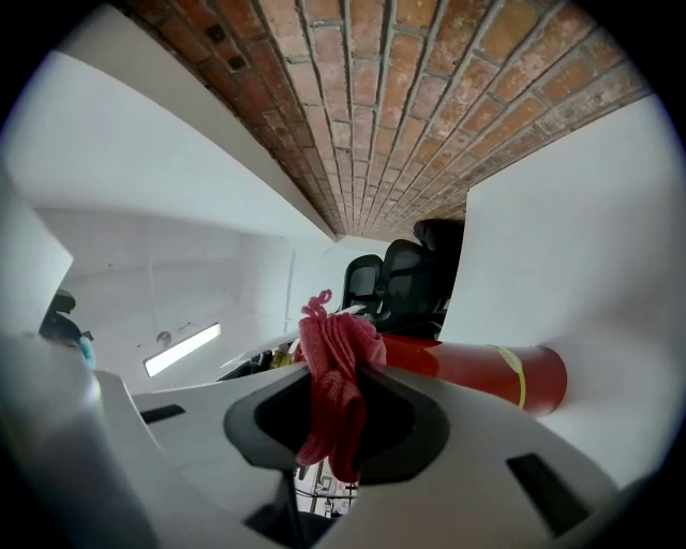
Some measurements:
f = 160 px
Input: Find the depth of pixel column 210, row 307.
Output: 88 in
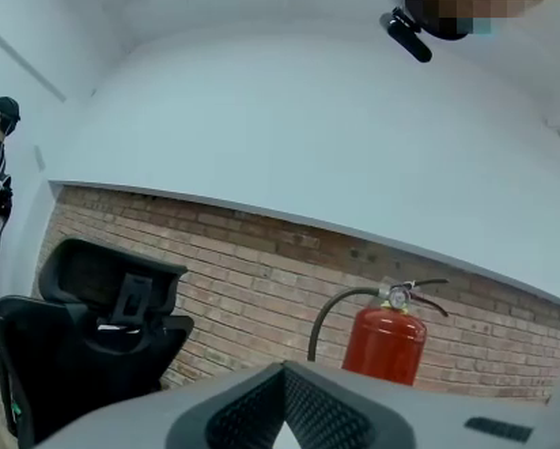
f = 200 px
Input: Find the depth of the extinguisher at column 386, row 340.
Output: 10 in
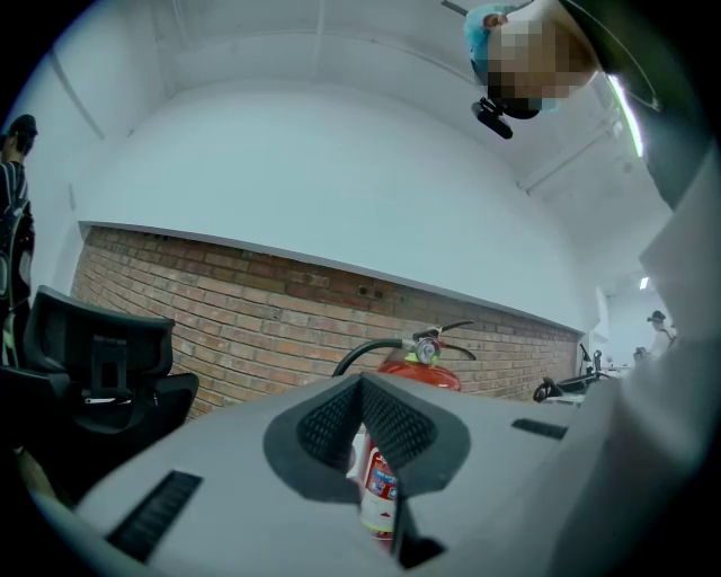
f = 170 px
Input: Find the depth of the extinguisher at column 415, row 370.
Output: 8 in
